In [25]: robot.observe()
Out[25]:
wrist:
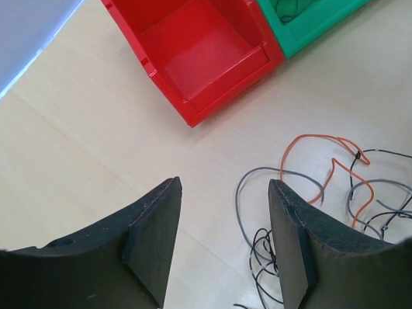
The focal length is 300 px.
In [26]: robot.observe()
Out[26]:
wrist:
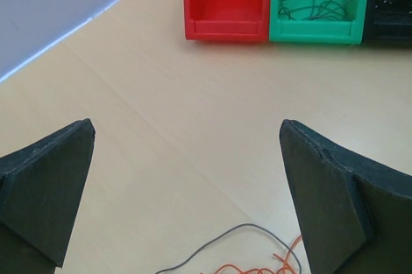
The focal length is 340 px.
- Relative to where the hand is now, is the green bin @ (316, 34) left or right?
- That's right.
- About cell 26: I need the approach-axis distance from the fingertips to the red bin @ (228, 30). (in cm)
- Approx. 29.1 cm.
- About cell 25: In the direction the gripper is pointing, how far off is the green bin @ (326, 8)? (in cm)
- Around 22.0 cm to go.
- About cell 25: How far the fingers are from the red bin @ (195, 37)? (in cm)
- Close to 27.5 cm.
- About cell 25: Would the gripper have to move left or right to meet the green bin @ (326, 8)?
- From what I can see, right.
